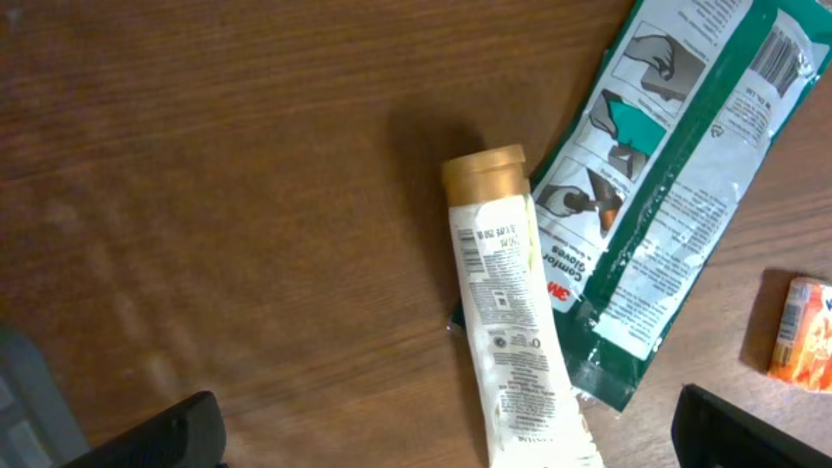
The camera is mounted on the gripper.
> Once the picture is given a quarter turn to the left, is the barcode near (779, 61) positioned lower or higher than the gold cap near (482, 174)?
higher
> If the arm swaps the places of the green packet near (717, 63) and the gold cap near (482, 174), which way does the green packet near (717, 63) travel in the image, right or left?
left
> In a left-to-right scan of the image, is the barcode met before or after the midpoint?
after
